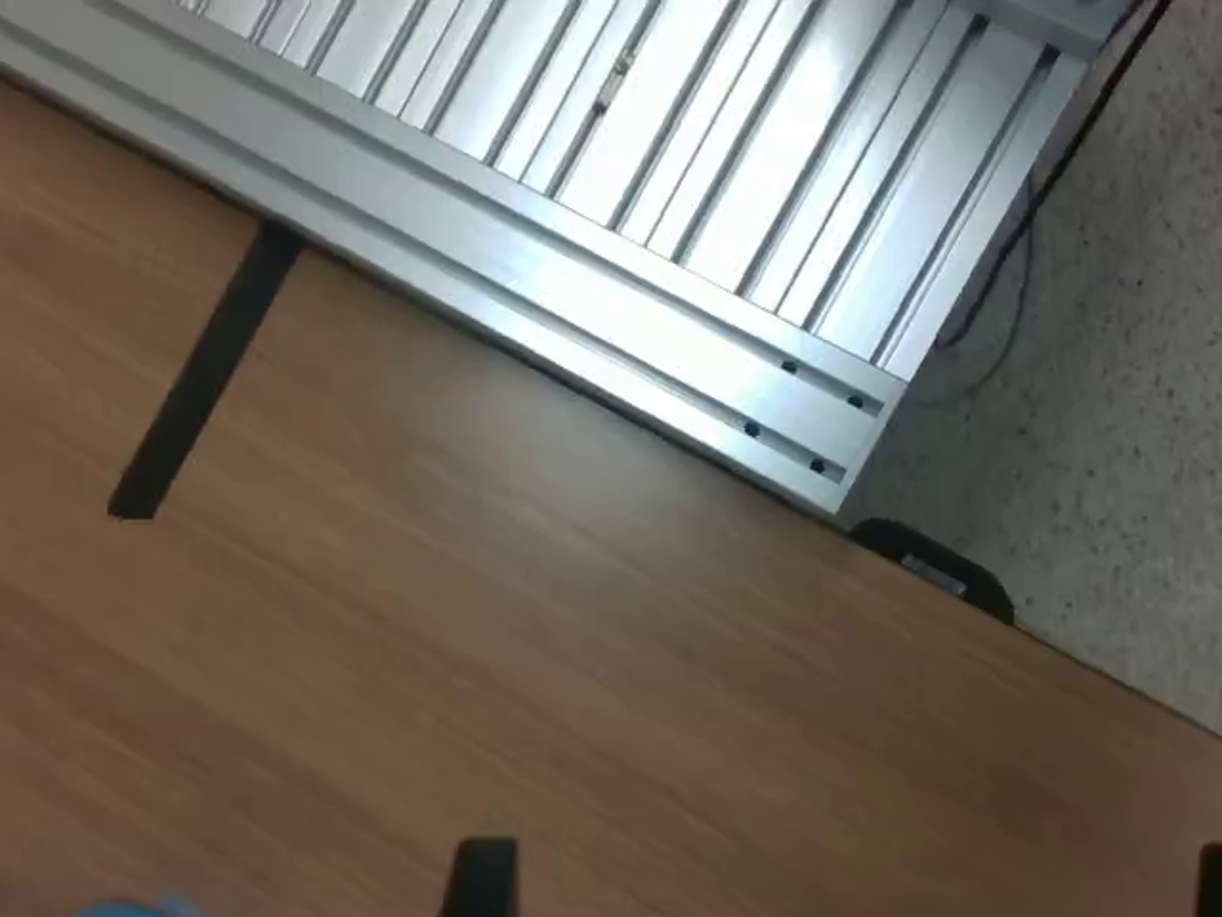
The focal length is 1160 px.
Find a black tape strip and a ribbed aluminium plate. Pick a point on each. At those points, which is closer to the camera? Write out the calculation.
Black tape strip: at (199, 373), depth: about 56.0 cm
Ribbed aluminium plate: at (631, 170), depth: about 49.8 cm
Comparison: 49.8 < 56.0
Answer: ribbed aluminium plate
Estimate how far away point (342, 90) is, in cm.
49.7
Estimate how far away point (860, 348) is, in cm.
47.2
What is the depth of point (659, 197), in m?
0.50
